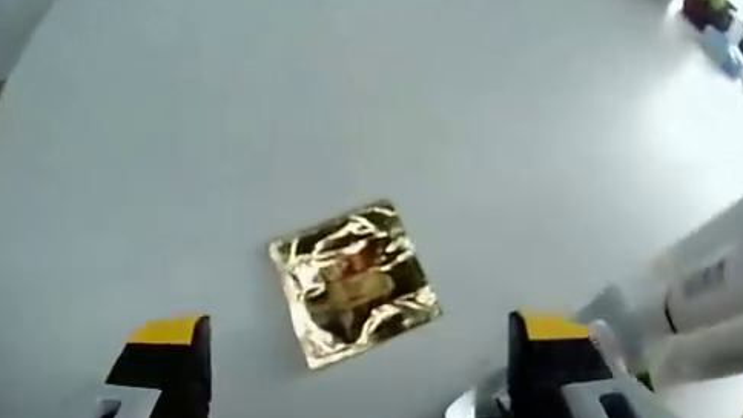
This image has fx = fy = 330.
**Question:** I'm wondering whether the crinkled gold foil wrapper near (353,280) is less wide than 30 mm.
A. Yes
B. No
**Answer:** B. No

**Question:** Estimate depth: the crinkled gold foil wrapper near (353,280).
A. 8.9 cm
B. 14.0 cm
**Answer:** B. 14.0 cm

